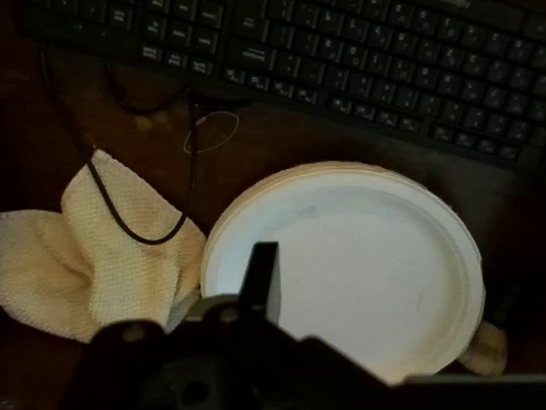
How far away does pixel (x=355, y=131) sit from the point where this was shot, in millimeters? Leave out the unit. 445
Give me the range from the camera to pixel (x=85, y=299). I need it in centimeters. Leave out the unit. 52.9
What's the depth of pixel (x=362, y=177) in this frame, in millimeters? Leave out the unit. 428
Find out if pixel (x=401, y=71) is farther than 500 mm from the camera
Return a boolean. false
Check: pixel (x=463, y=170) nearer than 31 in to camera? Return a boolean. true
